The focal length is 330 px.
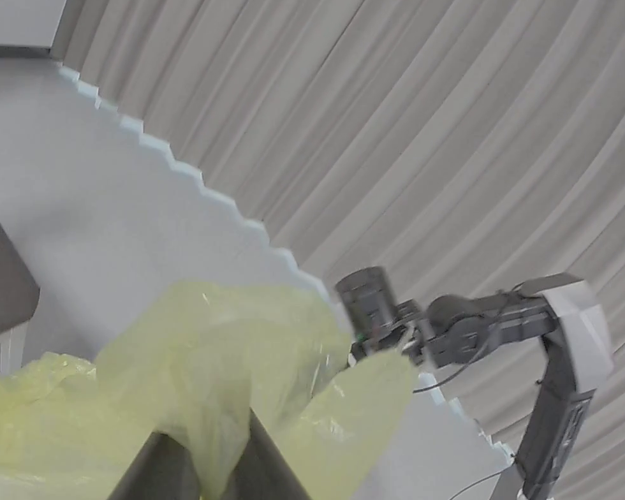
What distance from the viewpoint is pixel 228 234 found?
4.633ft

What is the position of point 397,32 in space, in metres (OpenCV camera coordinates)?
(0.387, -0.831, 1.189)

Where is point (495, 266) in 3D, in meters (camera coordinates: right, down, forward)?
(0.760, 0.074, 1.365)

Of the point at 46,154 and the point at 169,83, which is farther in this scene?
the point at 169,83

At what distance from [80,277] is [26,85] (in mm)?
1273

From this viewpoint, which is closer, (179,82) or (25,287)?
(25,287)

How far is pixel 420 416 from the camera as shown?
1.439 m

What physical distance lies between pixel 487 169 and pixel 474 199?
124mm

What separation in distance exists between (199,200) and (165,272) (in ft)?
1.752

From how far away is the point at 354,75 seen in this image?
4.106 ft

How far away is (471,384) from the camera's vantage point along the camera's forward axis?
1589mm

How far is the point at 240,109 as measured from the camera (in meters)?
1.397

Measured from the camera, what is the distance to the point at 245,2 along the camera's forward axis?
122.7 cm

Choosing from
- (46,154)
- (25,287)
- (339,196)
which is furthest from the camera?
(339,196)

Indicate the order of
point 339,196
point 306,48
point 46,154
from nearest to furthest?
point 46,154, point 306,48, point 339,196

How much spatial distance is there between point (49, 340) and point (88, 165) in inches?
31.82

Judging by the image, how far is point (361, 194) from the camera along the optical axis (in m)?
1.409

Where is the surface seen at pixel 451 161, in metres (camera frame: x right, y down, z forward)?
(0.561, -0.329, 1.302)

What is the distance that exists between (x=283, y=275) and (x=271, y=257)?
103 millimetres

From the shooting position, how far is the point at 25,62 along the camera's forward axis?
4.158 ft

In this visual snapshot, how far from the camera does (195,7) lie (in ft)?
4.081

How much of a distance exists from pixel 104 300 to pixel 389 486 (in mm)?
1110

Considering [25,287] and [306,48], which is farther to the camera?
[306,48]
